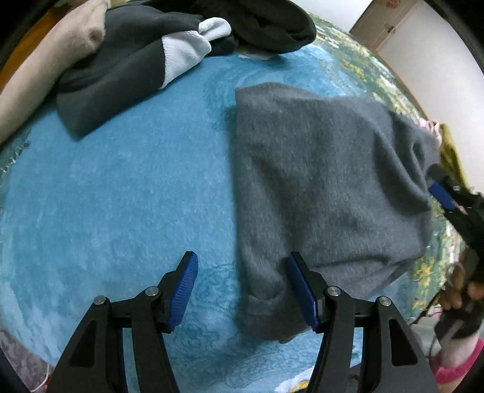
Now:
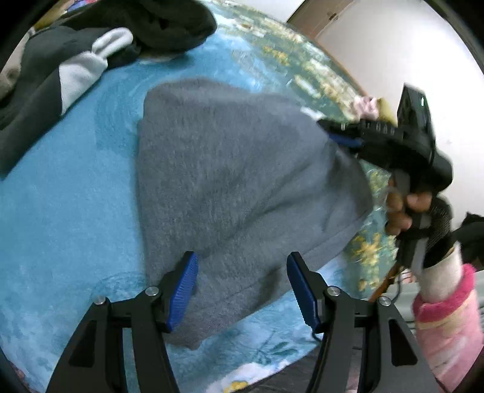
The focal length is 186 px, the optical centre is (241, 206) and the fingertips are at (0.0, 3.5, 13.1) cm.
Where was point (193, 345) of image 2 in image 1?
[284, 341]
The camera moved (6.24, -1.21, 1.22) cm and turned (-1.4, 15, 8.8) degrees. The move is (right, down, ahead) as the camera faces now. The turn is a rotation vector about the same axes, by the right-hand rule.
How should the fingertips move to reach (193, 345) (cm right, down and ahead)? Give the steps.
Same point in image 1: (284, 341)
Lens distortion: too large to triangulate
Estimated depth ≈ 11.2 cm
Right of the camera ≈ -3.8 cm
Down from the camera ≈ 10.9 cm
Offset = (right, down, depth) - fingertips = (-3.8, 10.9, 11.2) - (0.0, 3.5, 13.1) = (-3.8, 7.4, -1.9) cm
Between the fingers? no
